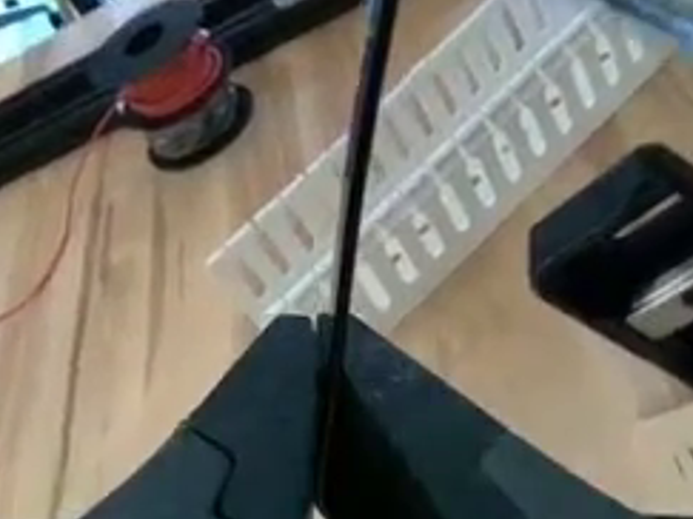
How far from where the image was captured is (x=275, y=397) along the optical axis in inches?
3.19

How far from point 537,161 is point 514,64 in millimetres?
46

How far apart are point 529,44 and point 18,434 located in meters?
0.278

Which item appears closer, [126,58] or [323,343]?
[323,343]

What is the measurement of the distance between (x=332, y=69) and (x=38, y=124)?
0.666 feet

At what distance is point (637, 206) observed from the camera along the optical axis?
17.9 centimetres

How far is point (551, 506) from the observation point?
2.58 inches

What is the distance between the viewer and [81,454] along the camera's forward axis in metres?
0.382

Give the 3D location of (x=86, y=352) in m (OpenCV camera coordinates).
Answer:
(-0.122, 0.043, 0.425)

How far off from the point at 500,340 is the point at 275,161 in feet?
0.562

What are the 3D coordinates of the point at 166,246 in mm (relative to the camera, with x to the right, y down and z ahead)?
(-90, -6, 451)

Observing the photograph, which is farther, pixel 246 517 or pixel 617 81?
pixel 617 81

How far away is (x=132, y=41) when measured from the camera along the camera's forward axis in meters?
0.467

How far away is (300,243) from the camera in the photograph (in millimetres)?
365

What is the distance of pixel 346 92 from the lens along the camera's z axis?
0.469m

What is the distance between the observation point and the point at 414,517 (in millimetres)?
68

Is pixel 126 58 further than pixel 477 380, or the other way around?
pixel 126 58

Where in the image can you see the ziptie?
(369, 104)
